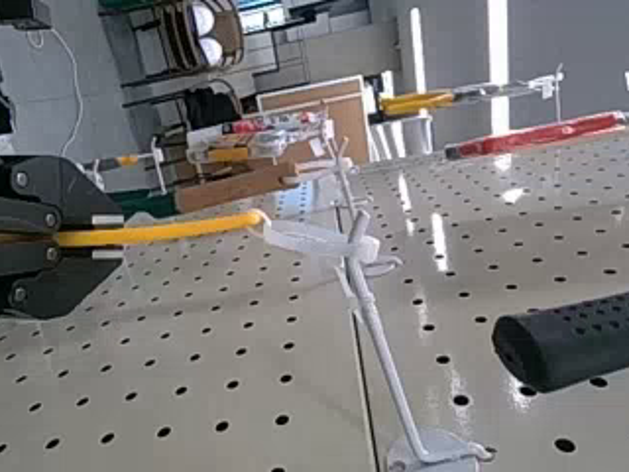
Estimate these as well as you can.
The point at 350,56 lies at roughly 568cm from the camera.
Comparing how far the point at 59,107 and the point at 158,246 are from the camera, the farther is the point at 59,107.
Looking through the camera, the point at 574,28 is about 226cm away.
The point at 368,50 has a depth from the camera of 568cm.
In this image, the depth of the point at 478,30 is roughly 325cm.
